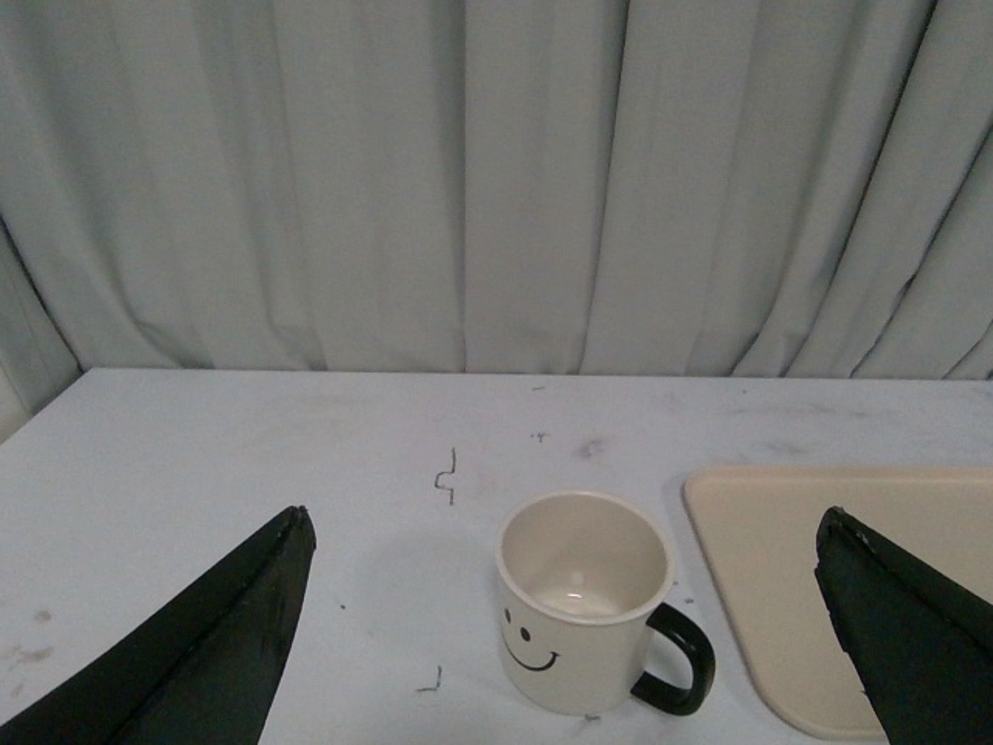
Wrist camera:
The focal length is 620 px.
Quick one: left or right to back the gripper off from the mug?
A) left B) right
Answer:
A)
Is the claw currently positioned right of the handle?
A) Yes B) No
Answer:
B)
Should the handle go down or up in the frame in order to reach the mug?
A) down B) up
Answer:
B)
